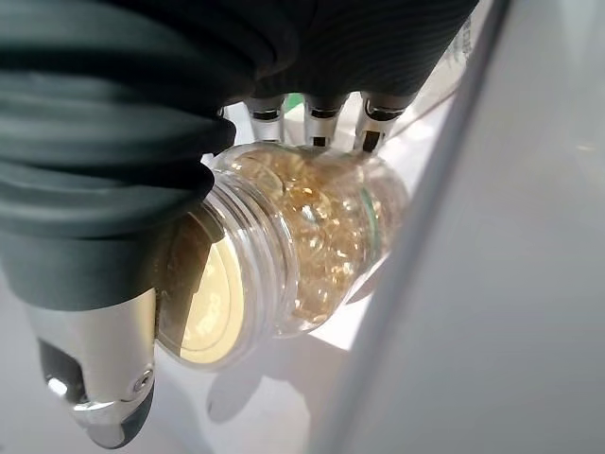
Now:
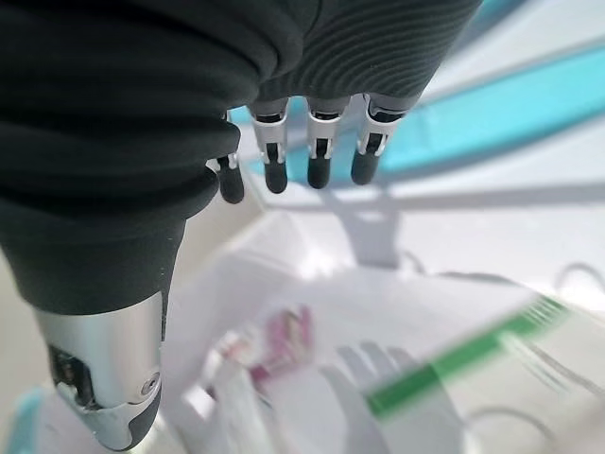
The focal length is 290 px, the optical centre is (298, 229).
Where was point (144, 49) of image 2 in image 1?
on the gripper
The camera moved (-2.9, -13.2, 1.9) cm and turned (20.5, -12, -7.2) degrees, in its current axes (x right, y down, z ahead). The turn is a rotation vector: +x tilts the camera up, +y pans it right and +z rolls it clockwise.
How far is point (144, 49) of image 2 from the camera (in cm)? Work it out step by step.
Match in image 1: it moves with the camera, so can't triangulate
Depth ≈ 4.7 cm
